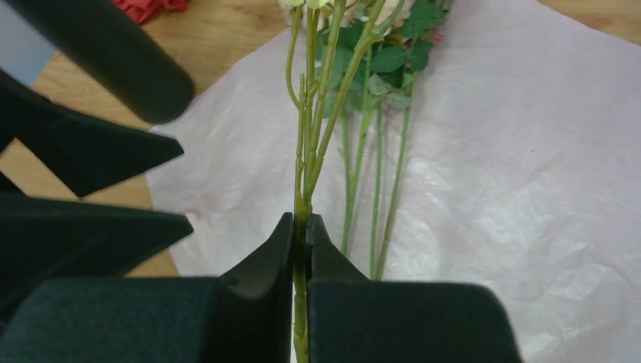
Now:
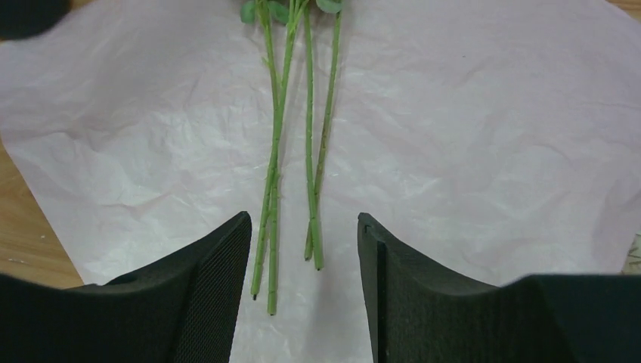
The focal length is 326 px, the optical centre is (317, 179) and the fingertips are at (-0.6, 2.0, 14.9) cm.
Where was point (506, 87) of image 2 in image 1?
[574, 192]
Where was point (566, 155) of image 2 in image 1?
[630, 279]
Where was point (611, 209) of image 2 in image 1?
out of view
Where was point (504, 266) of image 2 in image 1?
out of view
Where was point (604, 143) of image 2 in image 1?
out of view
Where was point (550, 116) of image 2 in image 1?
[620, 233]
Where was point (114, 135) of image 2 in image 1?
[225, 217]
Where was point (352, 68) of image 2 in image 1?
[418, 158]
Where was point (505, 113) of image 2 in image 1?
[568, 222]
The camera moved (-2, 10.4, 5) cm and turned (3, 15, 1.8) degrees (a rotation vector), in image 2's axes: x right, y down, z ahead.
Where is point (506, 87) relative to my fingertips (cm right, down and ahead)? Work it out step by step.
In image 1: (574, 192)
Lens distortion: small
Without the rotation = (574, 192) rotated by (-3, -15, -1.8) degrees = (458, 200)
Disparity in y = 200 - 87 = 113 px
Pixels from centre = 200 - 179 = 21 px
Depth = (focal length * move down - pixels from centre * move ahead) / disparity = (326 * 10.4 - 21 * 5) / 113 = (3390.4 - 105) / 113 = 3285.4 / 113 = 29.1 cm
Right of the camera ~ 17.1 cm
Down from the camera ~ -8.3 cm
Offset = (right, down, depth) - fingertips = (17.1, -8.3, 29.1) - (-0.6, 2.0, 14.9) = (17.7, -10.3, 14.2) cm
Would closing now pinch that exact spot? no
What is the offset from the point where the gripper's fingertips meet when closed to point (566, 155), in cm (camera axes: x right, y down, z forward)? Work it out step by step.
In image 1: (630, 279)
Lens distortion: small
Without the rotation = (630, 279) rotated by (-3, -15, -1.8) degrees = (502, 271)
Disparity in y = 271 - 155 = 116 px
Pixels from centre = 271 - 179 = 92 px
Depth = (focal length * move down - pixels from centre * move ahead) / disparity = (326 * 10.4 - 92 * 5) / 116 = (3390.4 - 460) / 116 = 2930.4 / 116 = 25.3 cm
Right of the camera ~ 19.6 cm
Down from the camera ~ -1.9 cm
Offset = (right, down, depth) - fingertips = (19.6, -1.9, 25.3) - (-0.6, 2.0, 14.9) = (20.2, -3.9, 10.4) cm
Would closing now pinch that exact spot? no
